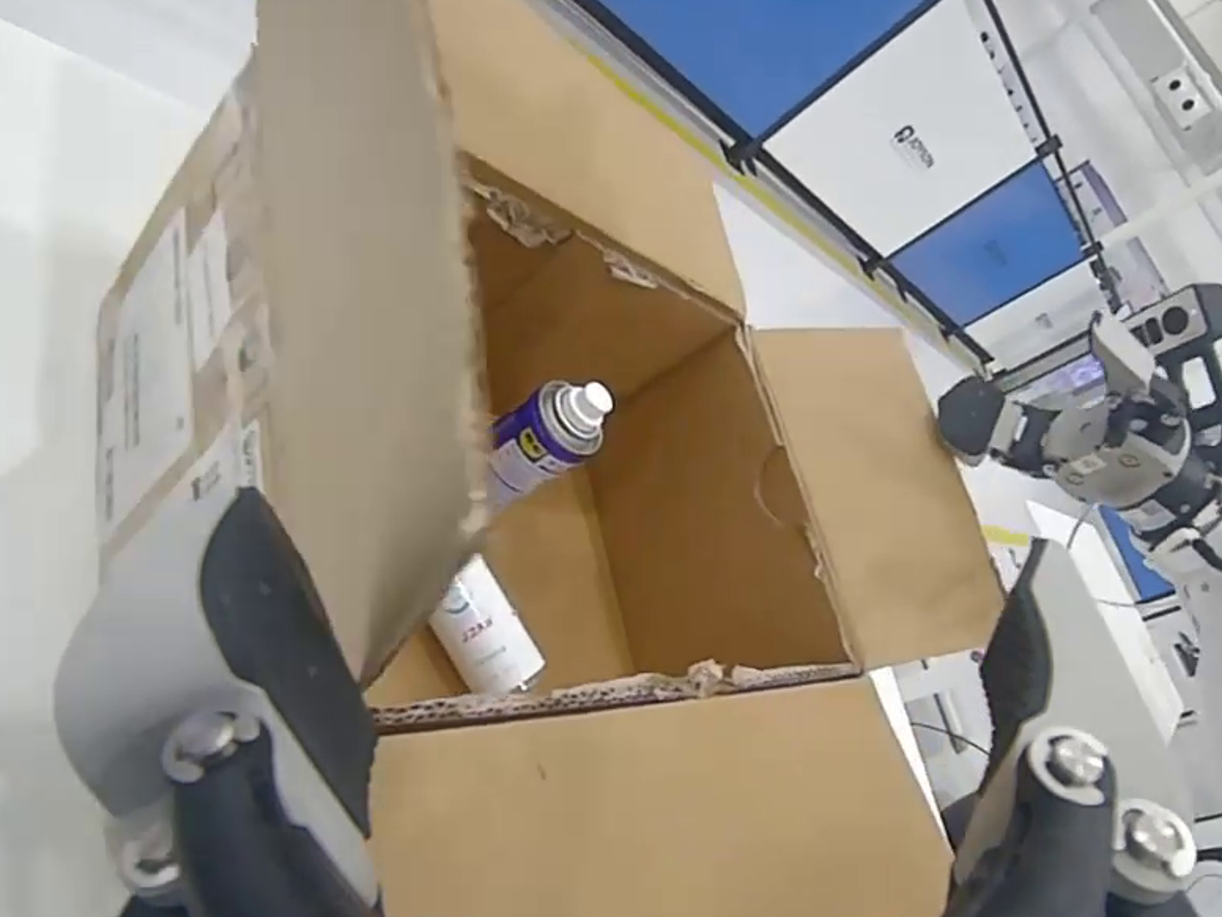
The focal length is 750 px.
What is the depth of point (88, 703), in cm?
7.7
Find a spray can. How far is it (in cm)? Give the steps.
Position in the image: (550, 437)
Opposite edges: (524, 403), (563, 472)
Span in the image = √((563 - 524)² + (472 - 403)²) = 79 px
Physical span ≈ 4.1 cm
Distance = focal length × physical span / span in the image = 750 × 4.1 / 79 = 38.9 cm
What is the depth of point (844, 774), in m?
0.332
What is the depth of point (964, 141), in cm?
353.1
